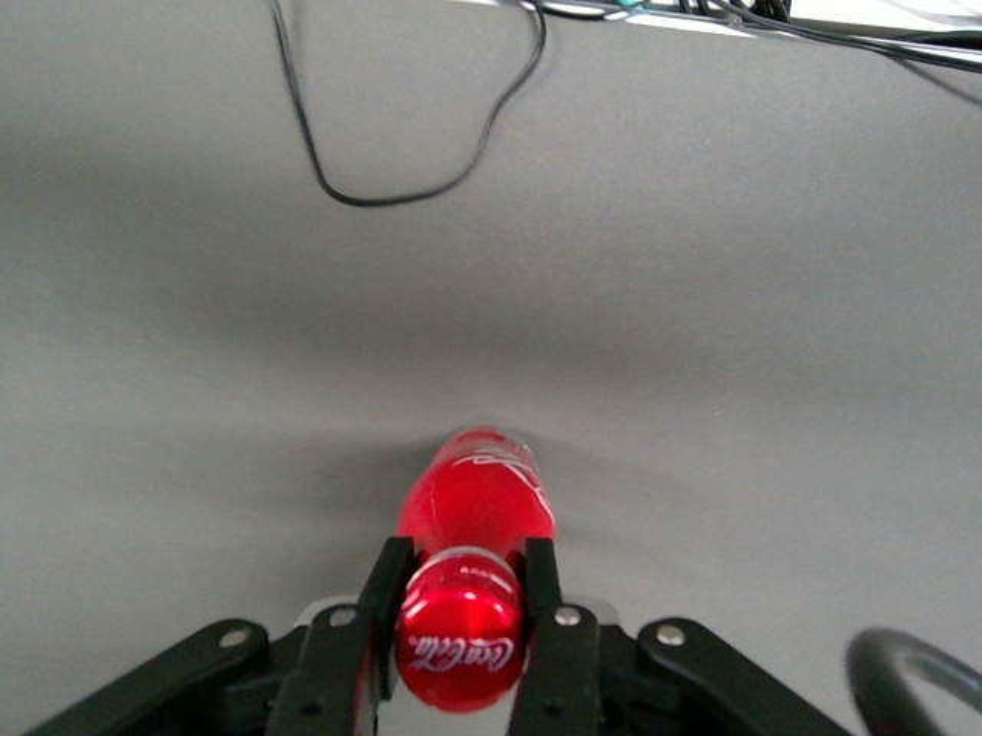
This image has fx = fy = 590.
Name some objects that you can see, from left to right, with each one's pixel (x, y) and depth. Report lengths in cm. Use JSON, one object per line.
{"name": "black cable", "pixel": [881, 663], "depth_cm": 31.3}
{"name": "black cable", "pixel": [893, 51], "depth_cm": 32.0}

